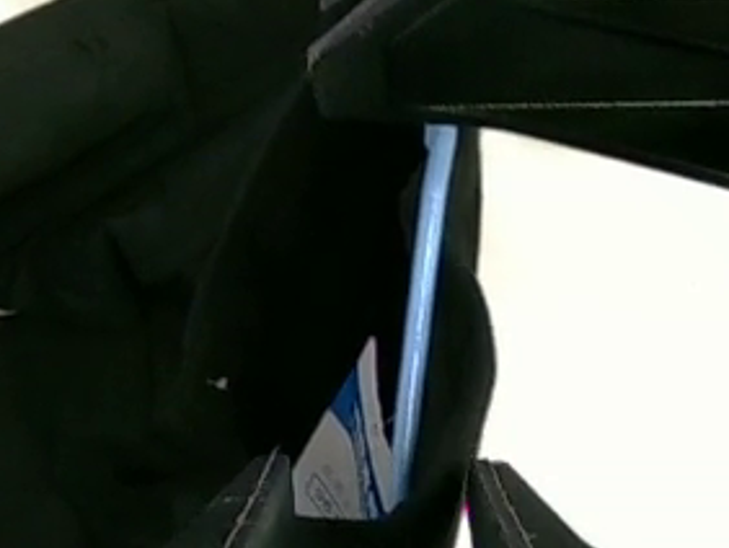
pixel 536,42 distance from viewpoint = 143 mm
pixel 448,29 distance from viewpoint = 143 mm
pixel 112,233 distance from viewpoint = 439 mm
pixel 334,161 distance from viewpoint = 189 mm
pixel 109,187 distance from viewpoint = 439 mm
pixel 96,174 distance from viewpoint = 433 mm
